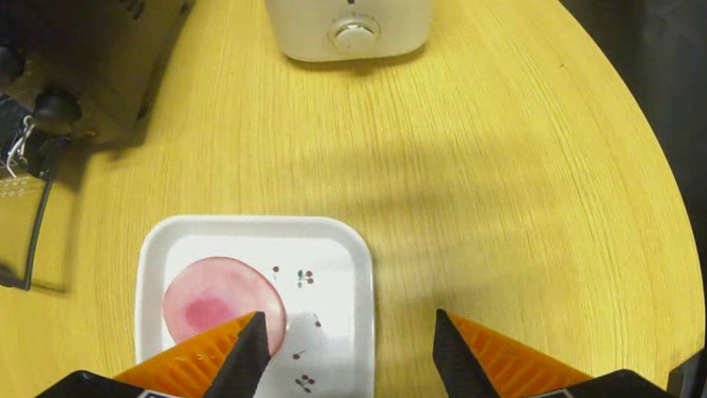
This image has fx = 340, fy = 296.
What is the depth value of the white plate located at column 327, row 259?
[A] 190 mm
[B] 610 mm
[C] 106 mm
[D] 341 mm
[A]
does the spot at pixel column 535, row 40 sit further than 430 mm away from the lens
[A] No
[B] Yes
[A]
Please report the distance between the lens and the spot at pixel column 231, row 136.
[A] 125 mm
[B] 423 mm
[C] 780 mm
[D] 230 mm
[D]
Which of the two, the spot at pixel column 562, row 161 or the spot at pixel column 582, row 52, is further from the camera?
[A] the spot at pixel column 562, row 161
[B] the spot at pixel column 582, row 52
[B]
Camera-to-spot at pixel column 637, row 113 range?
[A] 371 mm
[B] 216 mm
[B]
